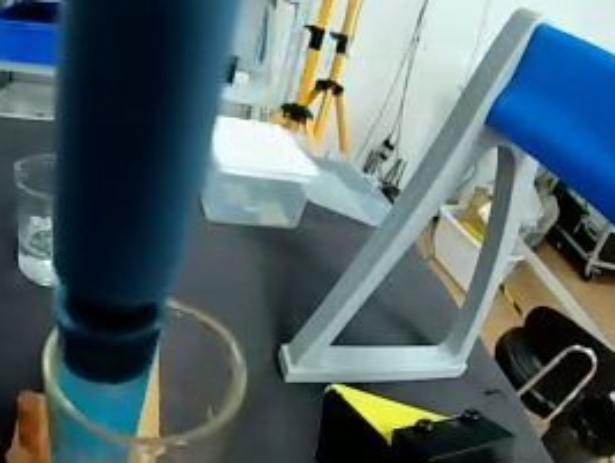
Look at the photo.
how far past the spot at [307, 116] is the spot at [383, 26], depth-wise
Around 0.62 m, I think.
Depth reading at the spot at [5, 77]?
Estimated at 1.67 m.
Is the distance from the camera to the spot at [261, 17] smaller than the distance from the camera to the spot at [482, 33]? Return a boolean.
true
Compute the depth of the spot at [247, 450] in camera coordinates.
The depth is 0.27 m.
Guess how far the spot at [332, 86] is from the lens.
1.92 m or so.
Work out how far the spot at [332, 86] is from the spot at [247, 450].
~1.80 m
